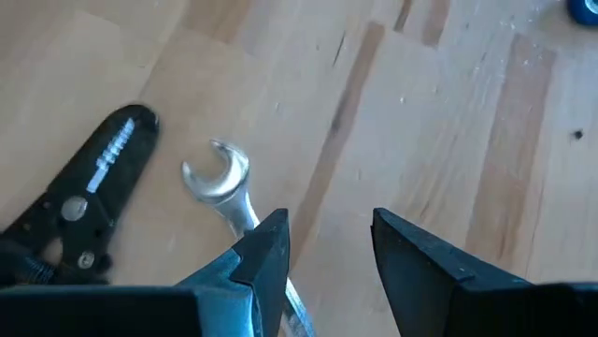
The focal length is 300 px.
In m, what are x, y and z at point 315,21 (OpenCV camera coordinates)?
(0.006, -0.080, 0.162)

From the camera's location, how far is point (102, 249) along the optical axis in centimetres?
12.2

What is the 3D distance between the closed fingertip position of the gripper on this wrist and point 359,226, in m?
0.044

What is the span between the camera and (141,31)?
0.146 m

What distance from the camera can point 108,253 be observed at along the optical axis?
0.422 feet

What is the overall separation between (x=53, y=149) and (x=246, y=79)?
0.091 m

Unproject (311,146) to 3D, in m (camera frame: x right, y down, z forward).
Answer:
(0.003, -0.012, 0.151)

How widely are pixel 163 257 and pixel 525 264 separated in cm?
18.3

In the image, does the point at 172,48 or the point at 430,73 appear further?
the point at 430,73

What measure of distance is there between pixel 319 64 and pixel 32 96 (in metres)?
0.133

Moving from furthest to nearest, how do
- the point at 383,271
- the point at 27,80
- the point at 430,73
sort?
the point at 430,73
the point at 27,80
the point at 383,271

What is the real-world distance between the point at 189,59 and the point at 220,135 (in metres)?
0.041

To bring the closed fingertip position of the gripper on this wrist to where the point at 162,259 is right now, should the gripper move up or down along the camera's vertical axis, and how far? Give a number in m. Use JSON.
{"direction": "down", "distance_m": 0.021}

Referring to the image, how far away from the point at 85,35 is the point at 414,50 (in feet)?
0.549

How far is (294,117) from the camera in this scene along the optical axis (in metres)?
0.152

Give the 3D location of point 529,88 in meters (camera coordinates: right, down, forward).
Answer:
(0.134, -0.049, 0.179)

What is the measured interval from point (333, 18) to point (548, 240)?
170 mm

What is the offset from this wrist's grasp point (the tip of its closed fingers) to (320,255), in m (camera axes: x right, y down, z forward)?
(-0.003, 0.022, 0.035)

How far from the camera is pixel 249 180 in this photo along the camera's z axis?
144 mm

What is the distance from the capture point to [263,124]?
14.9 cm

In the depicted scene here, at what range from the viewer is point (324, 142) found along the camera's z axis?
0.153m

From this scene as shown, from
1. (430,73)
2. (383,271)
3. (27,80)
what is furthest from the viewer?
(430,73)

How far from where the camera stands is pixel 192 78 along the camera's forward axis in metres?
0.147

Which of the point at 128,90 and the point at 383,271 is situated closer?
the point at 383,271

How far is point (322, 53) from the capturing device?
0.160 metres

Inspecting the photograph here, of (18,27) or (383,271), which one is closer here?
(383,271)

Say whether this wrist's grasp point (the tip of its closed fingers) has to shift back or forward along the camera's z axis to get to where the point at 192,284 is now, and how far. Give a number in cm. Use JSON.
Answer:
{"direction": "back", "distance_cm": 5.1}
